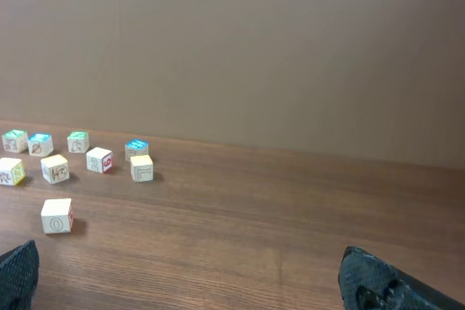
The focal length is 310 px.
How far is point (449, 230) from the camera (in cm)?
41.5
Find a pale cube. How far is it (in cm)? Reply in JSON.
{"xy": [56, 214], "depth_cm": 35.9}
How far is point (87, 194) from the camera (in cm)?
44.6
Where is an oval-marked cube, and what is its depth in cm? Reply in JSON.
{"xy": [7, 171], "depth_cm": 44.6}
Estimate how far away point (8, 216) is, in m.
0.40
